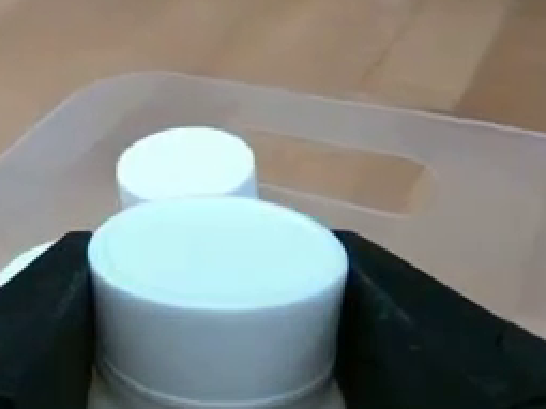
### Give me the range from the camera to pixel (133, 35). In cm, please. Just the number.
41.4

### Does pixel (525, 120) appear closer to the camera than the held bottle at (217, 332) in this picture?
no

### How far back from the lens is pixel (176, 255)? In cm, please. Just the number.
9.3

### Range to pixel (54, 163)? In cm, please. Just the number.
30.5

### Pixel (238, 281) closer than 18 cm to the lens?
yes

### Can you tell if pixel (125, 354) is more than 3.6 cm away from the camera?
yes

